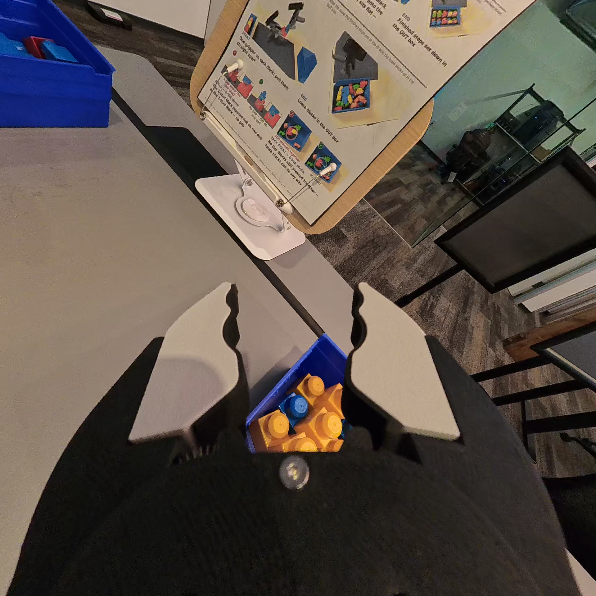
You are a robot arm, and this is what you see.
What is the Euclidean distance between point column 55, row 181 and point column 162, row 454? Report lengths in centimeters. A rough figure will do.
Close to 50 centimeters.
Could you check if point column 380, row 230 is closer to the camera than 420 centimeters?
yes
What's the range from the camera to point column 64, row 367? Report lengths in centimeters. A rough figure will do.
I'd say 27 centimeters.
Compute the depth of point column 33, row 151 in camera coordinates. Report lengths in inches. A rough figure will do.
Depth: 15 inches.
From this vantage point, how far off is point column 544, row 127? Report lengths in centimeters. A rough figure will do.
I'd say 441 centimeters.
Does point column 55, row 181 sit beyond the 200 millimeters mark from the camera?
yes
